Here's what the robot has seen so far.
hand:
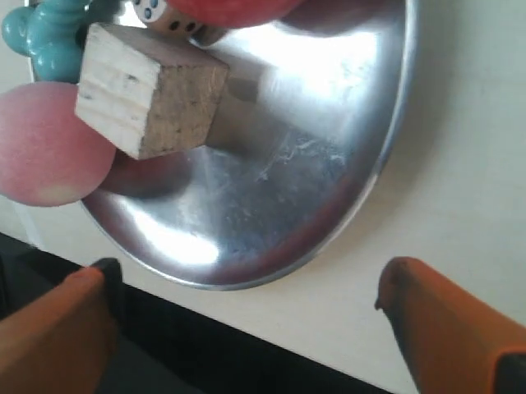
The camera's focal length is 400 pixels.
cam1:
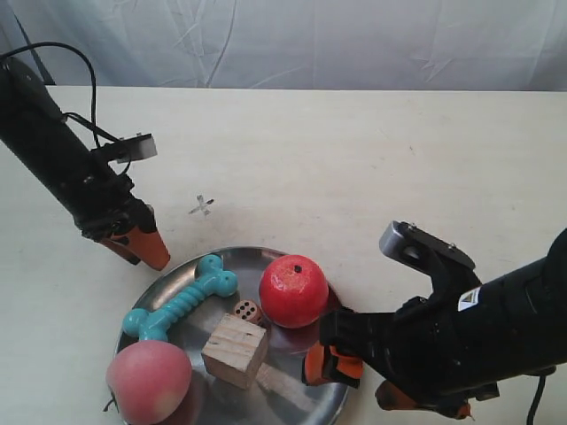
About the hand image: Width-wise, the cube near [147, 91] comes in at 7 cm.
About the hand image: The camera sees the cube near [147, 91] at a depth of 19 cm.
